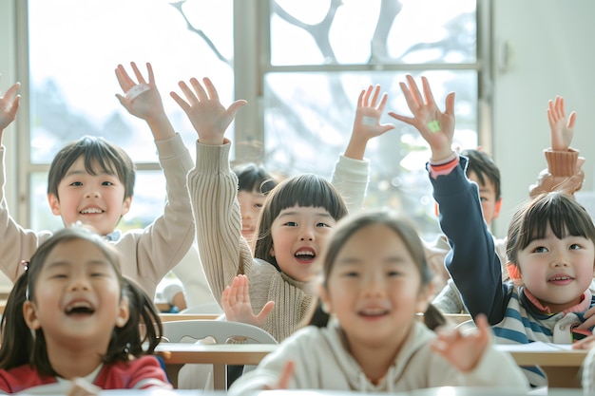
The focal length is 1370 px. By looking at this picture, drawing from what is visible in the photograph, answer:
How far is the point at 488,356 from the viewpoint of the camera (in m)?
2.08

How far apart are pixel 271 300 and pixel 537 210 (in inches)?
31.3

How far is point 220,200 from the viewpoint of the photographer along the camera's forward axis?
3.72 m

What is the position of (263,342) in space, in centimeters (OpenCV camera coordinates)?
(-8, 33, 316)

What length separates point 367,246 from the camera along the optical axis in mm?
2275

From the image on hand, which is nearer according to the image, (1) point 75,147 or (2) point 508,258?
(2) point 508,258

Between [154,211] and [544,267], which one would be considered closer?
[544,267]

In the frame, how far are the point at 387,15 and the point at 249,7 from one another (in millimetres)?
730

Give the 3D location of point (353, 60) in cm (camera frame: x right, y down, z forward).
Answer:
(29, -73, 725)

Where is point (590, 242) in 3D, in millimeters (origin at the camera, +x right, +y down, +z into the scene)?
(737, 112, 3440)

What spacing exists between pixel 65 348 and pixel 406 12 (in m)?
4.90

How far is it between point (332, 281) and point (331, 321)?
19 cm

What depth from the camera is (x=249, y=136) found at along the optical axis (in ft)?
23.7

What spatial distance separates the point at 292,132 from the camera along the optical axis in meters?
7.29

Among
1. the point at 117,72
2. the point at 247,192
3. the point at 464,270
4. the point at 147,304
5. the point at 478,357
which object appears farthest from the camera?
the point at 247,192

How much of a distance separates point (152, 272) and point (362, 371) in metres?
2.12

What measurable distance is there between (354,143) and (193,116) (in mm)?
843

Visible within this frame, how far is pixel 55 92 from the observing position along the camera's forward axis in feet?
24.7

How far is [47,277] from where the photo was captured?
256 cm

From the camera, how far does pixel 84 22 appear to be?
7506 mm

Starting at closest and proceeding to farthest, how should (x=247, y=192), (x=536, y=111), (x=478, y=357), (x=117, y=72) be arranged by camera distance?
(x=478, y=357)
(x=117, y=72)
(x=247, y=192)
(x=536, y=111)

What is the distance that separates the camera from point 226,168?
12.2 ft

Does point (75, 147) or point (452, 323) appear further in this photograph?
point (75, 147)
